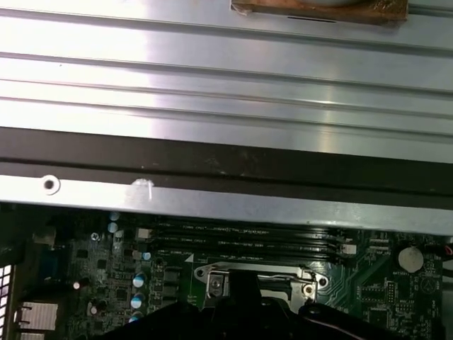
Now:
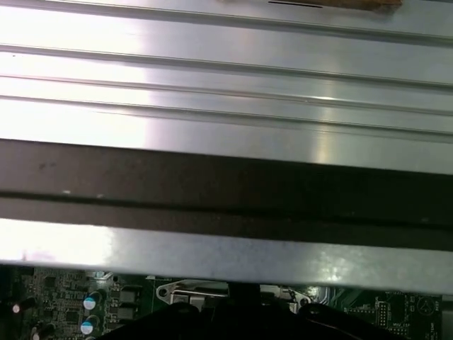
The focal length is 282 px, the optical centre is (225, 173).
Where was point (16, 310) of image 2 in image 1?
[76, 286]
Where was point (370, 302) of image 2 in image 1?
[380, 281]
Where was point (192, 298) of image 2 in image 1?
[226, 277]
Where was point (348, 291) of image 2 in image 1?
[361, 272]
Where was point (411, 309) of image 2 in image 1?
[415, 288]
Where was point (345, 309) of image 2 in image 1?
[358, 288]
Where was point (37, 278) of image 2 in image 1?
[90, 260]
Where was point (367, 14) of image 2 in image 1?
[375, 28]
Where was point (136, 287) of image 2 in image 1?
[177, 269]
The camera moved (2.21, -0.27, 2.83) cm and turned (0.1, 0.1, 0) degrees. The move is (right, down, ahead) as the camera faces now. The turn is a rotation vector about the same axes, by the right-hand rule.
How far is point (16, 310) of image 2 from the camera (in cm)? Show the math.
Match in image 1: (76, 286)
Lens distortion: small
Corrected for the turn = (76, 286) rotated by (-0.1, -0.1, 0) degrees = (75, 287)
Parallax in x = 75 - 16 = 59 px
Pixels from centre = 75 - 225 = -150 px
Depth = (focal length * move right - pixels from centre * move ahead) / parallax = (282 * 2.21 - (-150) * 2.83) / 59 = (623.22 - (-424.5)) / 59 = 1047.72 / 59 = 17.8 cm
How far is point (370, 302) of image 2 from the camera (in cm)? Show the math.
Match in image 1: (380, 281)
Lens distortion: small
Corrected for the turn = (380, 281) rotated by (-0.1, -0.1, 0) degrees = (379, 281)
Parallax in y = 281 - 302 = -21 px
Pixels from centre = 281 - 173 = 108 px
Depth = (focal length * move down - pixels from centre * move ahead) / parallax = (282 * (-0.27) - 108 * 2.83) / (-21) = (-76.14 - 305.64) / (-21) = -381.78 / (-21) = 18.2 cm
